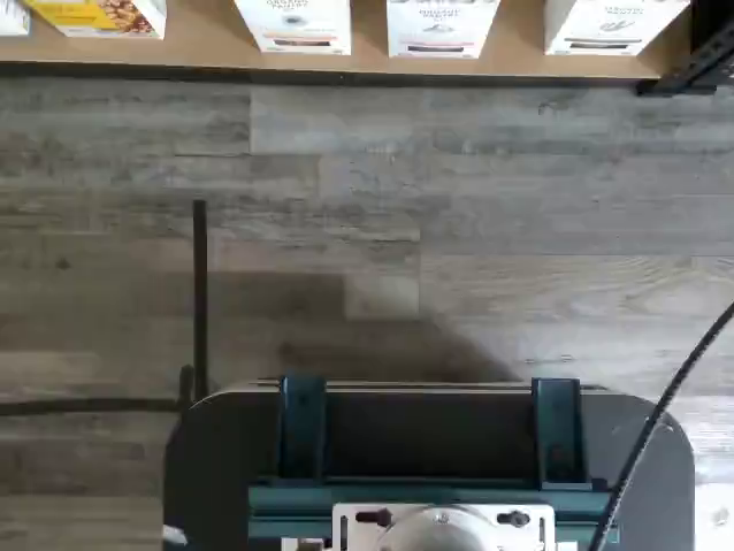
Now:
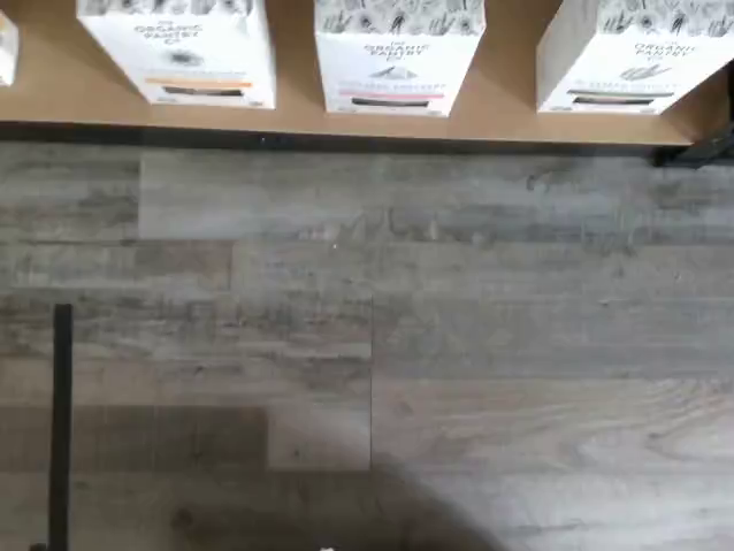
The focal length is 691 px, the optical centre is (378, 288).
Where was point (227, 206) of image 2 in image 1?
[314, 128]
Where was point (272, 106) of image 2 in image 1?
[348, 53]
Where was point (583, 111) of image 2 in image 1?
[578, 53]
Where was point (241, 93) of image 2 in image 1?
[329, 44]
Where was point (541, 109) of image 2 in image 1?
[548, 52]
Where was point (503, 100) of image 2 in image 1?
[519, 45]
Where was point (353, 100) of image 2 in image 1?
[409, 48]
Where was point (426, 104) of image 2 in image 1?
[461, 49]
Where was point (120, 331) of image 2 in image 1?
[240, 220]
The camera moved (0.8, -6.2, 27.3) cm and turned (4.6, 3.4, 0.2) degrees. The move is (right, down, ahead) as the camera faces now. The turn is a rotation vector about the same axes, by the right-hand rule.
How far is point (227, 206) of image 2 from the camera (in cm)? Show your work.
In image 1: (314, 128)
Lens distortion: small
Corrected for the turn = (314, 128) rotated by (-4.6, -3.4, -0.2) degrees = (273, 185)
Disparity in x = 273 - 227 = 46 px
Pixels from centre = 273 - 378 = -105 px
Depth = (focal length * move right - pixels from centre * move ahead) / disparity = (691 * 0.8 - (-105) * 27.3) / 46 = (552.8 - (-2866.5)) / 46 = 3419.3 / 46 = 74.3 cm
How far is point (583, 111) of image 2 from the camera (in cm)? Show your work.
In image 1: (578, 53)
Lens distortion: small
Corrected for the turn = (578, 53) rotated by (-4.6, -3.4, -0.2) degrees = (529, 116)
Disparity in x = 529 - 583 = -54 px
Pixels from centre = 529 - 378 = 151 px
Depth = (focal length * move right - pixels from centre * move ahead) / disparity = (691 * 0.8 - 151 * 27.3) / (-54) = (552.8 - 4122.3) / (-54) = -3569.5 / (-54) = 66.1 cm
